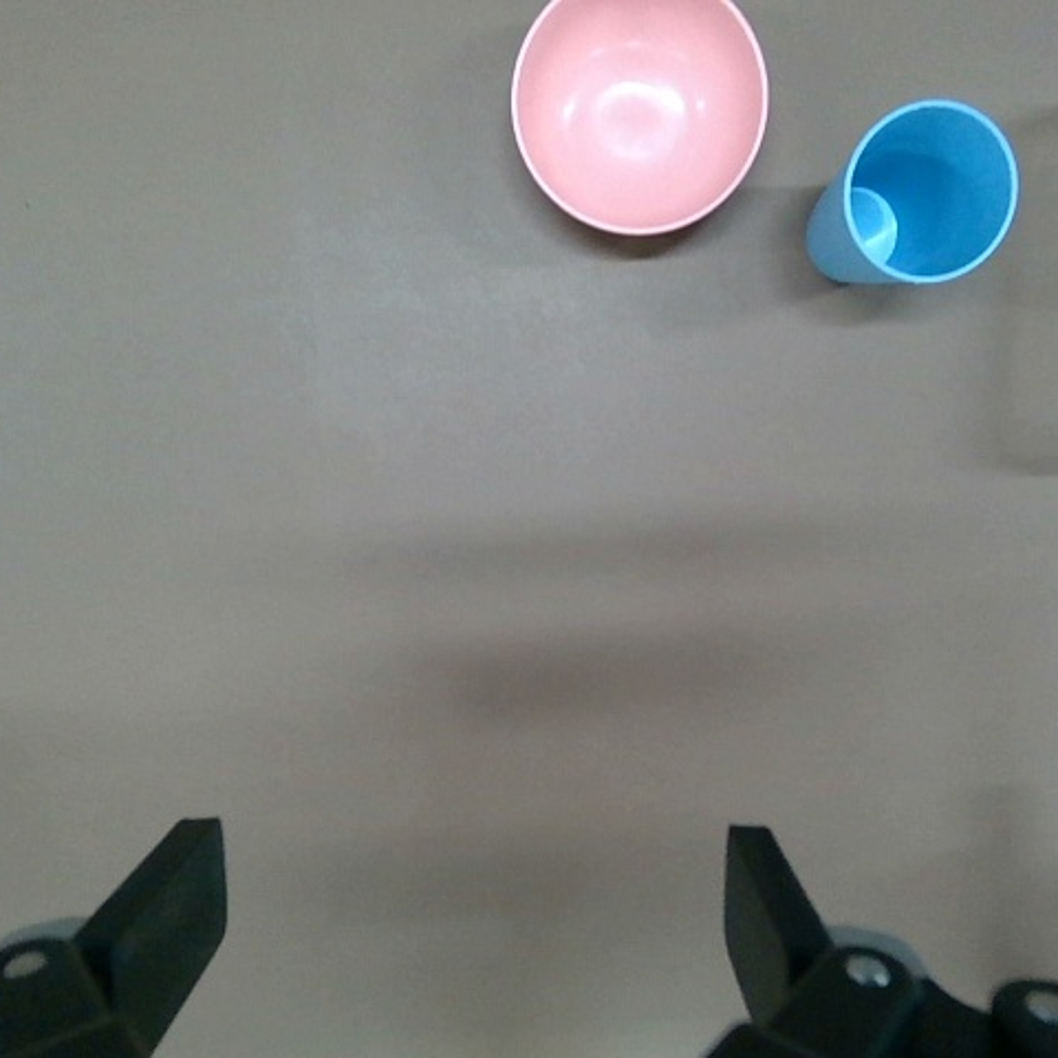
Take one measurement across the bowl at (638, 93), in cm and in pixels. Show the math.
Physical span ~ 13.6 cm
Edge pixels: (512, 117), (765, 117)
Span in pixels = 765 - 512 = 253 px
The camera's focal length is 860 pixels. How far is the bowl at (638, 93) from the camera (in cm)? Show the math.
Distance = focal length * physical span / span in pixels = 860 * 13.6 / 253 = 46.2 cm
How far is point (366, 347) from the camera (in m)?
0.519
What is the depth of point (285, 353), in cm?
52.0
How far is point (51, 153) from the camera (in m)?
0.502
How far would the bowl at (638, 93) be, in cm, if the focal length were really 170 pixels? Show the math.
Distance = focal length * physical span / span in pixels = 170 * 13.6 / 253 = 9.1 cm
